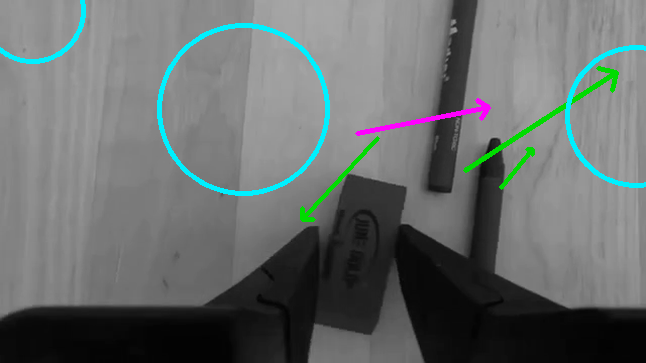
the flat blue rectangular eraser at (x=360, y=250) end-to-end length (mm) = 42
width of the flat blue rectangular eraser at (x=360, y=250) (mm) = 18
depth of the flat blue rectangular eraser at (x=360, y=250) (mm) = 89
